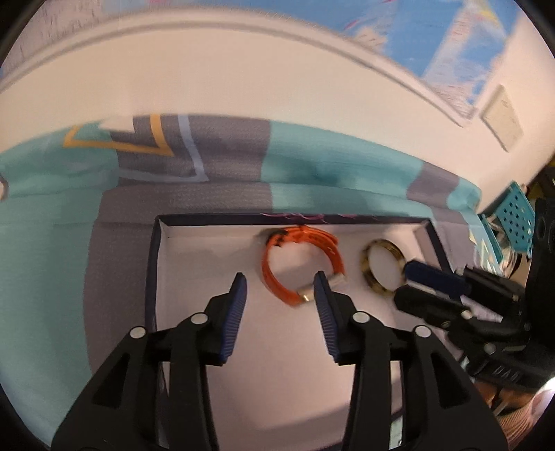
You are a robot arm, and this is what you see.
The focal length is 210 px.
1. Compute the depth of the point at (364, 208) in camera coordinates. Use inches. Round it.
9 inches
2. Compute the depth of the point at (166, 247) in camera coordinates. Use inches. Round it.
6 inches
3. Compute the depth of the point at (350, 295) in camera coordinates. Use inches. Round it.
7 inches
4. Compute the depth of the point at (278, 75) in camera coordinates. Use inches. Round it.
7 inches
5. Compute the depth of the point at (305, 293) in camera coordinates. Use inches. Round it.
5 inches
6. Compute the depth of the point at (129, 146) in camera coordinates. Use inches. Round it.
7 inches
